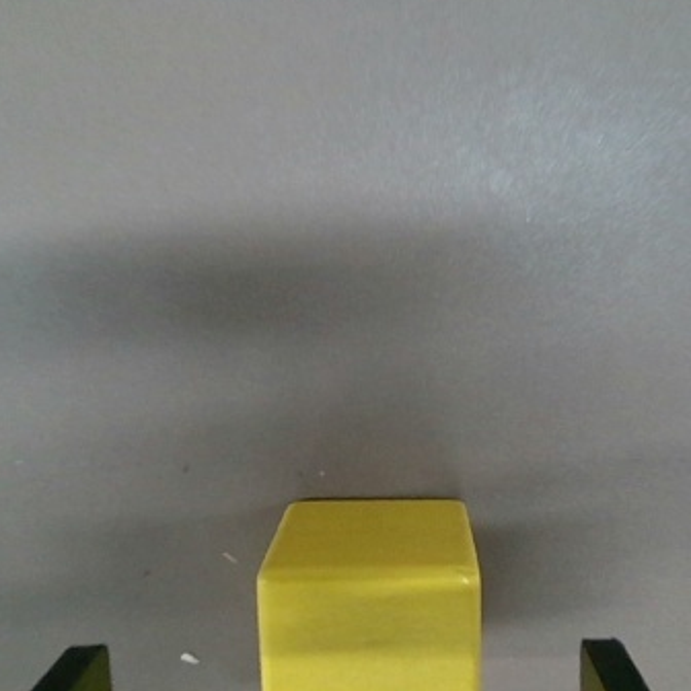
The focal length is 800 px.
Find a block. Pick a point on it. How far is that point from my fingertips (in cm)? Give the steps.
Where the fingertips would meet: pixel (347, 656), depth: about 16.4 cm
Block: pixel (365, 634), depth: about 17.9 cm
Ahead = object depth - fingertip depth = 17.9 - 16.4 = 1.5 cm
Right of the fingertips: about 0.3 cm
Down from the fingertips: about 0.0 cm
Distance = sqrt(ahead^2 + right^2 + down^2) = sqrt(1.5^2 + 0.3^2 + 0.0^2) = 1.5 cm
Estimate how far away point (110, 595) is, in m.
0.22
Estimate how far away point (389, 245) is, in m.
0.21
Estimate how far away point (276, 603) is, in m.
0.18
